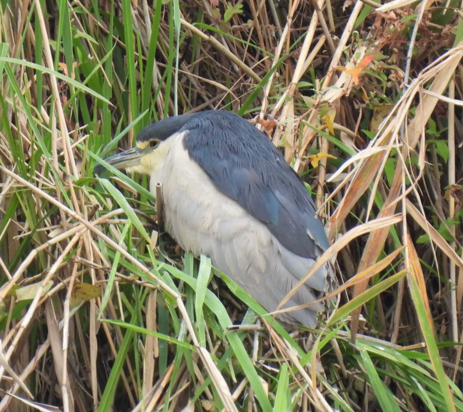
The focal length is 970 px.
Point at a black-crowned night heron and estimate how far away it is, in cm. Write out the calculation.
Position in the image: (236, 206)
Endpoints: (158, 121), (323, 308)
Size in the image = sqrt((323 - 158)^2 + (308 - 121)^2) = 249 px
Actual size ≈ 37.0 cm
Distance = focal length * actual size / size in the image = 970 * 37.0 / 249 = 144.1 cm
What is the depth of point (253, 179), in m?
1.44
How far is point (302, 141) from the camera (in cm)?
154.1
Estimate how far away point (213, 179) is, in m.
1.45
